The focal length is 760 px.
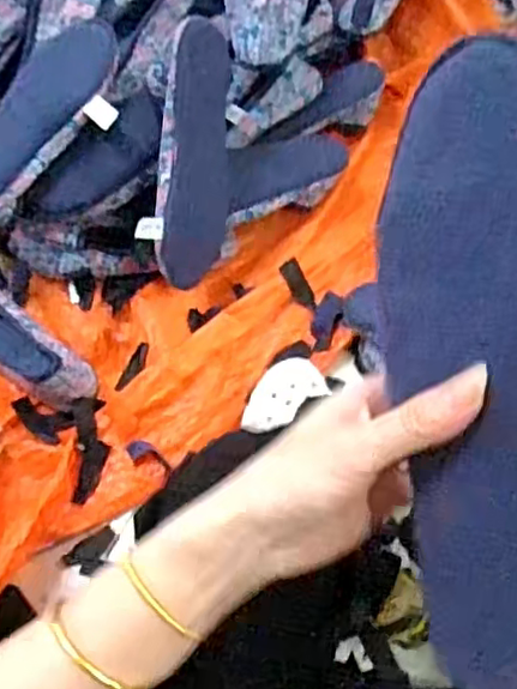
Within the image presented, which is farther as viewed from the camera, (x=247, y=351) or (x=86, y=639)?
(x=247, y=351)

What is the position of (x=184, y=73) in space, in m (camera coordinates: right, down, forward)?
(-0.073, -0.263, 0.821)

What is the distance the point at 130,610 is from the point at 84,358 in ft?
1.945

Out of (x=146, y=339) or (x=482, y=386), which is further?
(x=146, y=339)

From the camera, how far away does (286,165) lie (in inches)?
39.31

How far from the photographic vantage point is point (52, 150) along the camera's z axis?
861 mm

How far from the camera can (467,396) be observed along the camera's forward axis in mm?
286

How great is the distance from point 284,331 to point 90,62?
1.181ft

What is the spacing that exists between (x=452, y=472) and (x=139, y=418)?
2.005 feet

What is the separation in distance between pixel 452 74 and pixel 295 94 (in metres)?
0.713

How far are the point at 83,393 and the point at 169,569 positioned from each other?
1.927 feet

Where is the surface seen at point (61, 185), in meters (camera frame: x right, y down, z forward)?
(-0.214, -0.165, 0.880)

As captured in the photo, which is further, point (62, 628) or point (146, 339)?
point (146, 339)

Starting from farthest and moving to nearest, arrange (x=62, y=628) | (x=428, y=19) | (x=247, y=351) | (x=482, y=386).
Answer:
(x=428, y=19)
(x=247, y=351)
(x=62, y=628)
(x=482, y=386)

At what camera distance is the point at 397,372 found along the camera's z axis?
321 millimetres

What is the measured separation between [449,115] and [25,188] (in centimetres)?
65.4

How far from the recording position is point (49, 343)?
2.892 feet

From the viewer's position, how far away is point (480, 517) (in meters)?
0.297

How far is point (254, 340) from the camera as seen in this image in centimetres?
94.3

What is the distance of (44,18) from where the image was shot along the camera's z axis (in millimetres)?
914

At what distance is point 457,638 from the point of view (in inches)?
11.87

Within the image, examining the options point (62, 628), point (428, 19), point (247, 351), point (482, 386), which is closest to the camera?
point (482, 386)

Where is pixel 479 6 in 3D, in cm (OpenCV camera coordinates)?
(32.3, -47.6, 118.2)
